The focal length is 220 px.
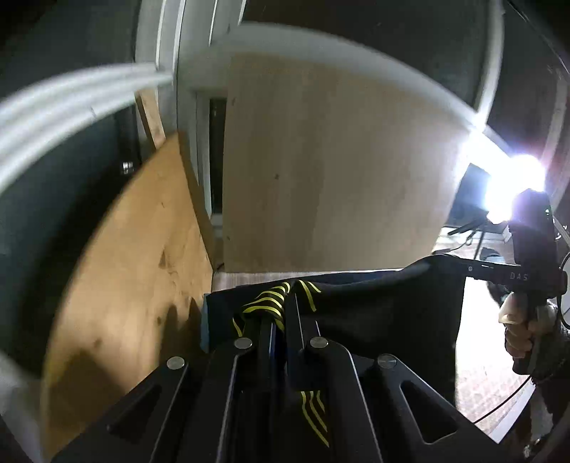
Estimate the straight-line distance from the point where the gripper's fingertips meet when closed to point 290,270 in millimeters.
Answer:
316

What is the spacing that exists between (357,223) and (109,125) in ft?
1.449

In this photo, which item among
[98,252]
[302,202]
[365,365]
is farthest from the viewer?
[302,202]

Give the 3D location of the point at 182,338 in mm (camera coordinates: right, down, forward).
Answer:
(-133, 135, 250)

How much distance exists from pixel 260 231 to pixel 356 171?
198mm

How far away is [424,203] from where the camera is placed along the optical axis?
40.9 cm

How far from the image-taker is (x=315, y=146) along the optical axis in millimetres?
317

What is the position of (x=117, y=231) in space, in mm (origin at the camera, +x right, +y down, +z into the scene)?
(-142, -6, 151)

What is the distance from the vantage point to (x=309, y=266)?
443 millimetres

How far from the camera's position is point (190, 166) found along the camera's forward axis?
13.09 inches

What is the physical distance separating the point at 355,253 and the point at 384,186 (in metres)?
0.155

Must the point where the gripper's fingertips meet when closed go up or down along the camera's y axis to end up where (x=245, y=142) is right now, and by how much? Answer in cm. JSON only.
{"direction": "up", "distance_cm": 17.9}

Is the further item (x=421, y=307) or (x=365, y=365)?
(x=421, y=307)

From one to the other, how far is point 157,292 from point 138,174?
0.130m

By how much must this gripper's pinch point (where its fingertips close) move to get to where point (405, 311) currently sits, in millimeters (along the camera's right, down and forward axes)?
(95, 21, 12)

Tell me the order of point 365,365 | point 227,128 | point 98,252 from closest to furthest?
point 365,365 < point 98,252 < point 227,128

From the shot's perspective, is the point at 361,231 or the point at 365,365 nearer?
the point at 365,365

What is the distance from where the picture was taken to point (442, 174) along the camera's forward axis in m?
0.374

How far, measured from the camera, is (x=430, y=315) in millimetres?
137

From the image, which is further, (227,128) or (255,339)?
(227,128)

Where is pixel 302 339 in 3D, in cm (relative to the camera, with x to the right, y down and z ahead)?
(0.9, 4.2, 8.3)

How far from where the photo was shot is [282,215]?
382 mm

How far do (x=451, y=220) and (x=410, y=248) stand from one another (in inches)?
14.17

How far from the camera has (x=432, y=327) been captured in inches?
5.25

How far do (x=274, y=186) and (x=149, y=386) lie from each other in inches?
13.03

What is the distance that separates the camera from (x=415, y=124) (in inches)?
11.92

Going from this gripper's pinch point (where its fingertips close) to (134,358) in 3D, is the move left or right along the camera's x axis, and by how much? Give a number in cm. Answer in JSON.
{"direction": "left", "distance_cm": 13.1}
